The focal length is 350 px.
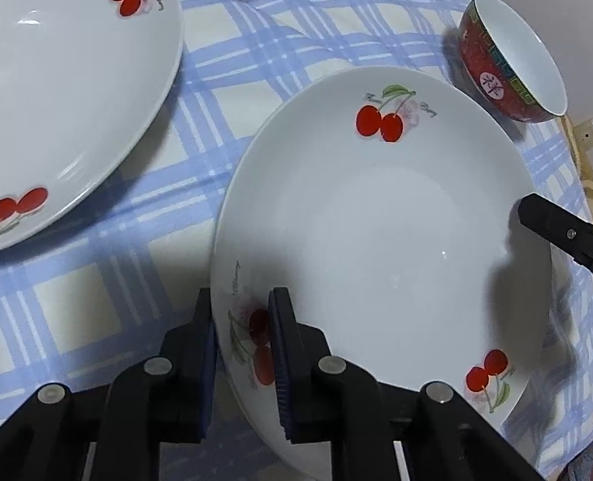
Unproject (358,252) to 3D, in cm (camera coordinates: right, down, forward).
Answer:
(2.8, 0.6, 15.7)

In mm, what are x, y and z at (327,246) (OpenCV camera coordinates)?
(13, 3, 152)

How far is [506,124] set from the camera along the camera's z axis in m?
0.240

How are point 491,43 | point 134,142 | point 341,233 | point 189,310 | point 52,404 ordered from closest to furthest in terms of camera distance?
1. point 52,404
2. point 134,142
3. point 189,310
4. point 341,233
5. point 491,43

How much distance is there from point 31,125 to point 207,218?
9.1cm

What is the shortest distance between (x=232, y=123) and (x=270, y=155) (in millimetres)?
30

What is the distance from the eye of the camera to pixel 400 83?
15.3cm

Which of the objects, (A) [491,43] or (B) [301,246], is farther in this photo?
(A) [491,43]

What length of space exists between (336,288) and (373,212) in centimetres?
4.0

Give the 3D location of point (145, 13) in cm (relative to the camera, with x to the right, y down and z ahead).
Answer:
(-6.9, -10.8, 13.1)

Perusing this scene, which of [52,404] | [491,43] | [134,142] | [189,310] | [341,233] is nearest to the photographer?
[52,404]

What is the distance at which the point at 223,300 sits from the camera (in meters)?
0.114

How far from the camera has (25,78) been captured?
4.55 inches

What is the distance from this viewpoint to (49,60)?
12.1 centimetres

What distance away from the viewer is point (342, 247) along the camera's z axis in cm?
15.5

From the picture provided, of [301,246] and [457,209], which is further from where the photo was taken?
[457,209]

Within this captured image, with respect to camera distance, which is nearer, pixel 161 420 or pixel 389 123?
pixel 161 420

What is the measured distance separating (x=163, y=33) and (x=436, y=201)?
6.18 inches

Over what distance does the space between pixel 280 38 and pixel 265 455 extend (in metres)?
0.199

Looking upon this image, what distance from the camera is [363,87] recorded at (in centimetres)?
14.9

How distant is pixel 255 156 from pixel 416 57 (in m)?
0.164

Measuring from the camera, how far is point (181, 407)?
0.070 m

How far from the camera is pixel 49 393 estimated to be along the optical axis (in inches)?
2.39
